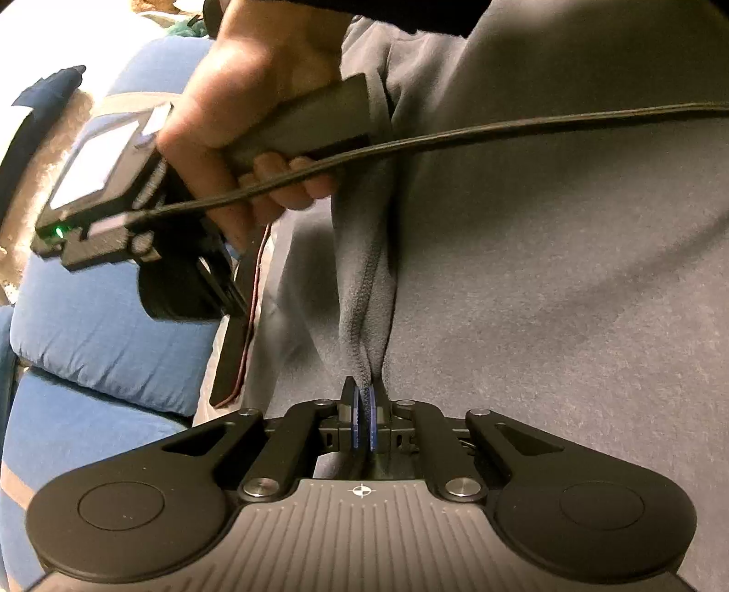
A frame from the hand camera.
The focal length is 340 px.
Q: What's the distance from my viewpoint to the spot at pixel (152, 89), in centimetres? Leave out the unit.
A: 40.6
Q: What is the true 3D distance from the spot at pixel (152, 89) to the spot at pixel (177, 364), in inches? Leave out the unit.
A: 17.5
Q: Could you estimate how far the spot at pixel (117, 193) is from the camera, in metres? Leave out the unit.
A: 0.092
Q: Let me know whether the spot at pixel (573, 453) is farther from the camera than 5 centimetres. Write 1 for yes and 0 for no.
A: 1
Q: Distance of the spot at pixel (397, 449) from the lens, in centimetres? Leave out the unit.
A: 9.6
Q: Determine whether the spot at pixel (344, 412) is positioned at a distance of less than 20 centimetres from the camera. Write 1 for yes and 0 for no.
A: 1
